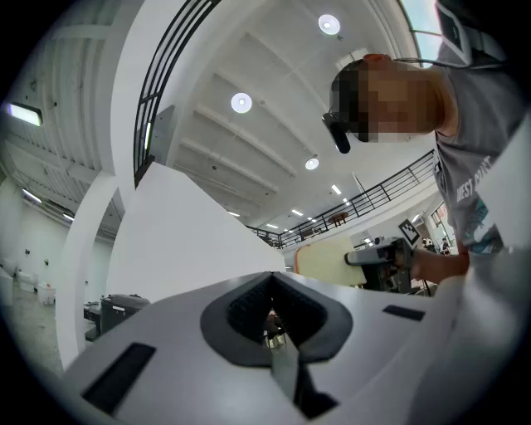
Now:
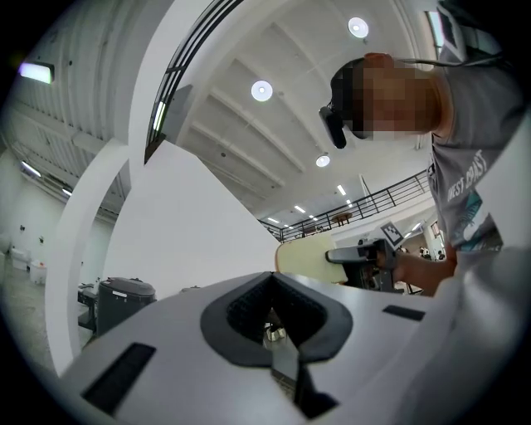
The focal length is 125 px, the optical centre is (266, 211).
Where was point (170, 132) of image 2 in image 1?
[160, 151]
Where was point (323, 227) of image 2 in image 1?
[321, 229]
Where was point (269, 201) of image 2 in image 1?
[265, 207]
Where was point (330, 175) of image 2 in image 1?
[323, 176]
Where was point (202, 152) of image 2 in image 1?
[194, 166]
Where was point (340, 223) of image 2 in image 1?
[337, 223]
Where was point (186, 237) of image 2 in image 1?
[179, 254]
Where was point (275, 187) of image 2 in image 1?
[269, 193]
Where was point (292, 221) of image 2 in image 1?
[291, 225]
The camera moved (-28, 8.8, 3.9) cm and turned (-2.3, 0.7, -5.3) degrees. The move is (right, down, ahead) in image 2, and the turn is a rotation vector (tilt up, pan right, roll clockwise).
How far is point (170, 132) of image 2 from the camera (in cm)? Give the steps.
In image 1: (160, 151)
Lens distortion: too large to triangulate
Estimated depth ≈ 294.8 cm
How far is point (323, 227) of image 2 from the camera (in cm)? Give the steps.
In image 1: (321, 229)
Lens distortion: small
With the camera's turn undone = (321, 229) rotated by (2.3, -0.7, 5.3) degrees = (317, 229)
Shift in x = 317 − 323 = -6 px, too small to triangulate
Estimated depth ≈ 562.7 cm
